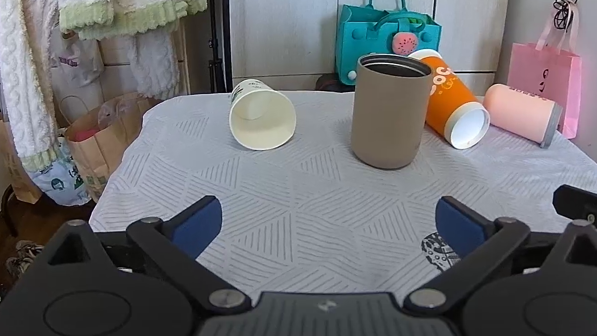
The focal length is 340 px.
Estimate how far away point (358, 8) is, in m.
1.01
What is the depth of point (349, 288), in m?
0.22
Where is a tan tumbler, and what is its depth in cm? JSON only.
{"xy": [393, 85], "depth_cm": 30.5}
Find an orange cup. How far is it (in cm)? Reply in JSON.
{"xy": [457, 114], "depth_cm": 37.1}
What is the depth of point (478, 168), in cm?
35.3
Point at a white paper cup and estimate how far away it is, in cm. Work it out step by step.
Pixel: (260, 114)
Endpoints: (229, 112), (296, 117)
Size in pixels = sqrt((296 - 229)^2 + (117 - 112)^2) = 67 px
Actual size: about 7.3 cm
Distance from the camera = focal length * actual size / size in pixels = 340 * 7.3 / 67 = 37.0 cm
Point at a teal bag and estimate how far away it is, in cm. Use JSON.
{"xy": [367, 30], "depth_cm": 90.5}
